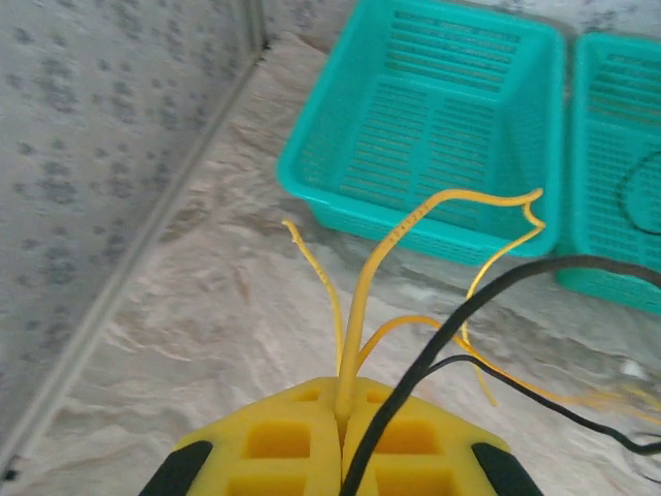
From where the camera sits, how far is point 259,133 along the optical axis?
1.786 ft

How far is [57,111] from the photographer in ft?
1.176

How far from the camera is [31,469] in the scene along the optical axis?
347 millimetres

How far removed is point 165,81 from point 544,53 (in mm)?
472

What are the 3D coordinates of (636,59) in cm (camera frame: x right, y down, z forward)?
(37.8, -23.7, 50.2)

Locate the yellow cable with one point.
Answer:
[377,258]

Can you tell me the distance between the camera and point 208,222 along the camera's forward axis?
47.4 cm

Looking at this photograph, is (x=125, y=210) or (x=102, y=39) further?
(x=125, y=210)

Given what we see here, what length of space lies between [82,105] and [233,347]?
275mm

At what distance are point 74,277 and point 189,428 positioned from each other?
21.0 cm

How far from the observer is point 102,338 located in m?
0.404

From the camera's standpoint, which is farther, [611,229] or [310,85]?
[310,85]

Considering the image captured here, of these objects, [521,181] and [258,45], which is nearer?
[521,181]

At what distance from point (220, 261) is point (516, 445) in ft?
1.137

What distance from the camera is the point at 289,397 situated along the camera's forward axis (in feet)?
0.263

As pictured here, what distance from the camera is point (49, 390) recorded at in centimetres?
38.2

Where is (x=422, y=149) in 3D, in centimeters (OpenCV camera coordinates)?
(11.5, -13.1, 53.3)

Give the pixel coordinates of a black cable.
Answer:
(485, 295)

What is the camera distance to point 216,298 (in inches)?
16.88
